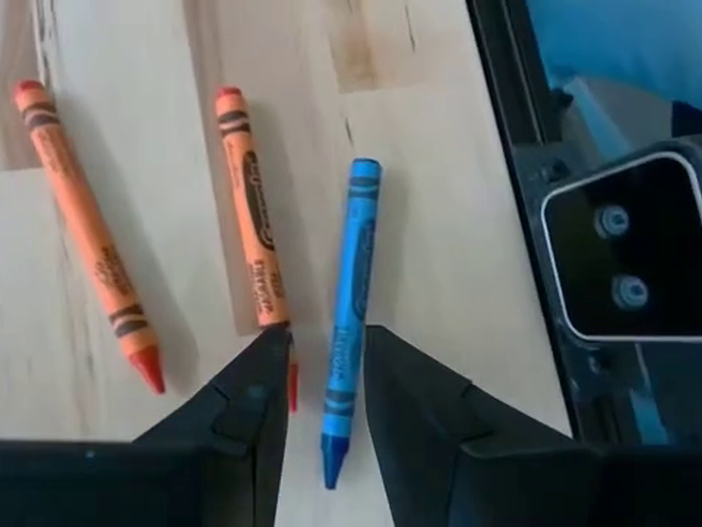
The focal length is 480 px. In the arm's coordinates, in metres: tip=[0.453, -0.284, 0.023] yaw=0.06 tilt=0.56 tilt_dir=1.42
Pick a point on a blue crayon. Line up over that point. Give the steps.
Blue crayon: pixel (348, 299)
Where the gripper would land: (310, 353)
Offset right in the picture ≈ 0.010 m
Offset up in the picture ≈ 0.014 m
Picture right, in the arm's axes = (cos(yaw), sin(yaw)) = (cos(0.06), sin(0.06)) = (0.998, 0.060)
Picture up, in the arm's axes = (-sin(yaw), cos(yaw)) = (-0.060, 0.998)
Move = offset right × picture right + offset up × picture up = 0.010 × (0.998, 0.060) + 0.014 × (-0.060, 0.998) = (0.009, 0.015) m
Goal = tip + move = (0.453, -0.284) + (0.009, 0.015) = (0.462, -0.269) m
Distance to move = √(0.009² + 0.015²) = 0.017 m
Lined up before the move (within 0.02 m)? 0.017 < 0.02, so yes
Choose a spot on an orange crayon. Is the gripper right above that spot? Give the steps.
Orange crayon: pixel (253, 220)
Where the gripper would land: (310, 353)
Offset right in the picture ≈ -0.017 m
Offset up in the picture ≈ 0.036 m
Picture right, in the arm's axes = (cos(yaw), sin(yaw)) = (cos(0.06), sin(0.06)) = (0.998, 0.060)
Picture up, in the arm's axes = (-sin(yaw), cos(yaw)) = (-0.060, 0.998)
Move = offset right × picture right + offset up × picture up = -0.017 × (0.998, 0.060) + 0.036 × (-0.060, 0.998) = (-0.019, 0.035) m
Goal = tip + move = (0.453, -0.284) + (-0.019, 0.035) = (0.434, -0.249) m
Distance to move = √((-0.019)² + 0.035²) = 0.040 m
Lined up (within 0.02 m)? 0.040 ≥ 0.02, so no
